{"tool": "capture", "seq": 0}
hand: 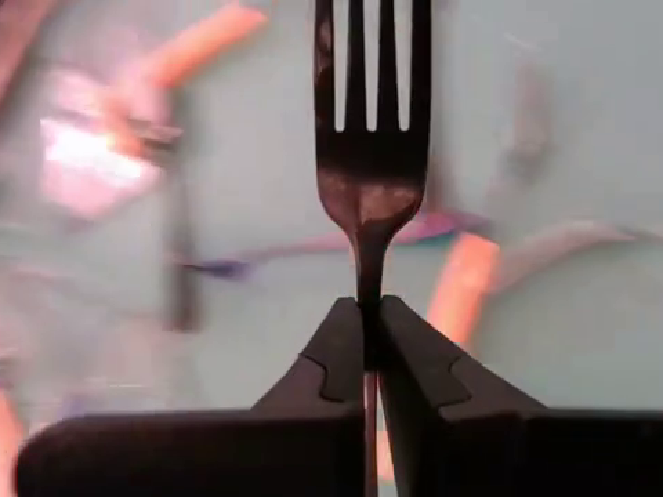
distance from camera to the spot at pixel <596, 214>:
18.9 cm
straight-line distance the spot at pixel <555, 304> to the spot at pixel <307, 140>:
17.3 cm
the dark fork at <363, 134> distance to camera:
9.9 cm
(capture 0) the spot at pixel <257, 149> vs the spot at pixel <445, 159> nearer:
the spot at pixel <445, 159>
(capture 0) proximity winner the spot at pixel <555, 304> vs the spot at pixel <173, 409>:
the spot at pixel <555, 304>
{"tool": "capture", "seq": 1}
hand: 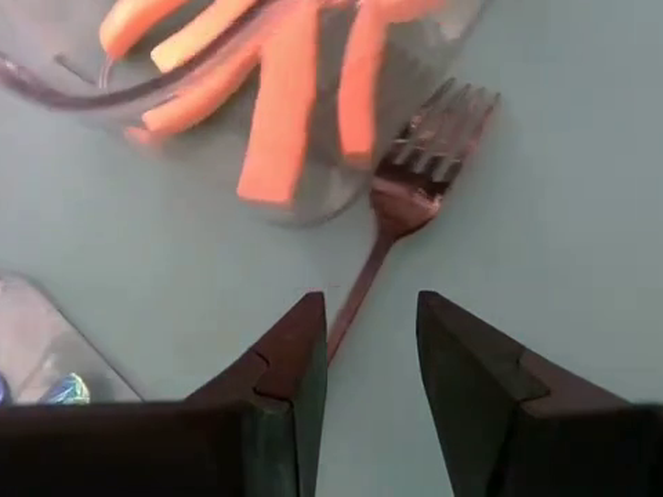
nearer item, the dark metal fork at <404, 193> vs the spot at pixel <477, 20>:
the dark metal fork at <404, 193>
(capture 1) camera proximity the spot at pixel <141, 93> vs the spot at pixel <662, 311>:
the spot at pixel <662, 311>
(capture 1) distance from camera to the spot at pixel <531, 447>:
5.6 cm
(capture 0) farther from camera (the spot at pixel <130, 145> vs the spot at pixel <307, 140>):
the spot at pixel <130, 145>
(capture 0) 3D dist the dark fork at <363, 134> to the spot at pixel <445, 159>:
14.4 cm
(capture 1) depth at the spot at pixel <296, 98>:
14.9 cm
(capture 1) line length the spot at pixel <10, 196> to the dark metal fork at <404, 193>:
19.3 cm
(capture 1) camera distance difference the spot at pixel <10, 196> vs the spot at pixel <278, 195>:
6.8 cm
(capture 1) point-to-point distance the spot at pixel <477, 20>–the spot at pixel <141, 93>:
15.3 cm
